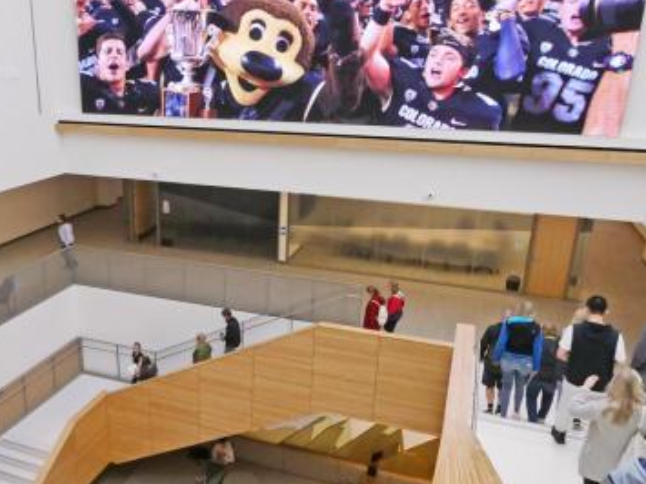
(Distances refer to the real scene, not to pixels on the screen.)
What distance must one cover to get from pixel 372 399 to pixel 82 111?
393 inches

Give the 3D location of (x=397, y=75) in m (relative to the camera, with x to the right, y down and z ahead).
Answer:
(1.38, -3.14, 13.29)

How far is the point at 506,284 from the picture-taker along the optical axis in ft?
49.3

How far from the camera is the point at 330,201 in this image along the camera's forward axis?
17.0 meters

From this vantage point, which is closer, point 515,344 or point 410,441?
point 515,344

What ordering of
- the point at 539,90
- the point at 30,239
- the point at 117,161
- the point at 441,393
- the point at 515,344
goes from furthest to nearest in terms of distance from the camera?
the point at 30,239, the point at 117,161, the point at 539,90, the point at 441,393, the point at 515,344

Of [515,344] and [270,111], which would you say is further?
[270,111]

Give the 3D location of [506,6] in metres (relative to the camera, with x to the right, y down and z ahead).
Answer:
(3.20, -4.10, 12.56)

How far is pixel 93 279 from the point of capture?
14.4 metres

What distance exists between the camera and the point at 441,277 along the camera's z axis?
1659 cm

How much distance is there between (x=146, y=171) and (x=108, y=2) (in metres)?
3.71

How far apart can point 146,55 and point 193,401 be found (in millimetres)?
7816

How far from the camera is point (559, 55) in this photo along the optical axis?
12486mm

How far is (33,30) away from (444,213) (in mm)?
10348

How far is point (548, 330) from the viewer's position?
8.35 metres

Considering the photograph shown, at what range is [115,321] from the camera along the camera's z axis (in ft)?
47.3

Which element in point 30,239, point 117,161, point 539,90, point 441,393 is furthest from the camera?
point 30,239

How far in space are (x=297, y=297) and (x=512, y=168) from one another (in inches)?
190

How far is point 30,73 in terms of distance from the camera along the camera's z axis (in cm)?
1474

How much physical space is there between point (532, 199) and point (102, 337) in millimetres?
9597

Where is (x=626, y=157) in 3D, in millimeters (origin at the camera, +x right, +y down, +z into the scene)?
(5198, -1389, 12120)

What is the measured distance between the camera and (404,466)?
13820mm

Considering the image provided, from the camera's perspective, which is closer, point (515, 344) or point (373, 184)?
point (515, 344)
